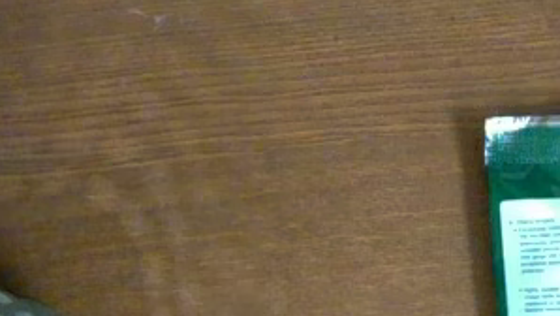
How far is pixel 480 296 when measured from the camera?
1.056ft

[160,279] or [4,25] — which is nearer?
[160,279]

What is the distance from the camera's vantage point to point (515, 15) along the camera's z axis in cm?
33.5

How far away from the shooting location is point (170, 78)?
1.212 feet

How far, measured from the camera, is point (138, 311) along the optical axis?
35.7 centimetres

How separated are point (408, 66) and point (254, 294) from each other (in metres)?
0.155

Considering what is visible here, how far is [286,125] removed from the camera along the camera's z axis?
0.353 metres

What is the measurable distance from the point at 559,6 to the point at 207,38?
0.204 metres

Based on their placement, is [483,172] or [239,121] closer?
[483,172]

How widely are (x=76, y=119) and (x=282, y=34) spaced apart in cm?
12.9

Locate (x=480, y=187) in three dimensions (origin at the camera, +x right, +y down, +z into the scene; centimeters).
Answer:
(11.2, 1.6, 32.9)

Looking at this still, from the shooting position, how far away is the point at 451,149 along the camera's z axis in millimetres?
334

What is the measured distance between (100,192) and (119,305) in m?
0.065

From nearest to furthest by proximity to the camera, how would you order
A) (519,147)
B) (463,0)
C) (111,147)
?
(519,147)
(463,0)
(111,147)

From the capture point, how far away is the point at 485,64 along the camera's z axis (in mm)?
336

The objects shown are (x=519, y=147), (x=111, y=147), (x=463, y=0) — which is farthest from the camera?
(x=111, y=147)

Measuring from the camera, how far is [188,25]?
1.217 feet

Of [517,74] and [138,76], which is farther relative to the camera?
[138,76]

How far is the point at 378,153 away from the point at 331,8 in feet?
0.291

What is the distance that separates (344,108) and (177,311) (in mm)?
147

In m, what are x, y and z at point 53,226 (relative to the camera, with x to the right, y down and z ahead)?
(-0.126, 0.039, 0.372)

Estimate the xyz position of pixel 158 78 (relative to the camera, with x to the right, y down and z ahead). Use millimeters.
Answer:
(-68, -46, 371)

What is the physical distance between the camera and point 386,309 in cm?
33.1
